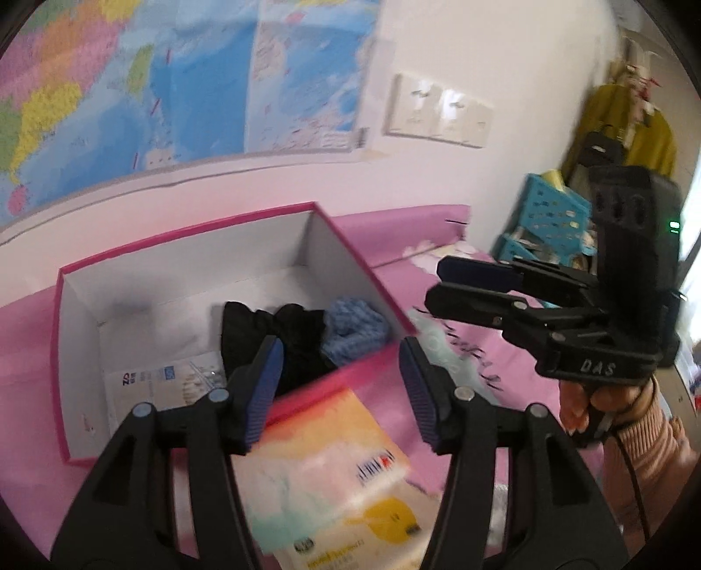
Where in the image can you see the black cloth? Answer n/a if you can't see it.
column 271, row 325

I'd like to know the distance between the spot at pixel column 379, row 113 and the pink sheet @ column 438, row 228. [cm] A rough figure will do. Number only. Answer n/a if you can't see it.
26

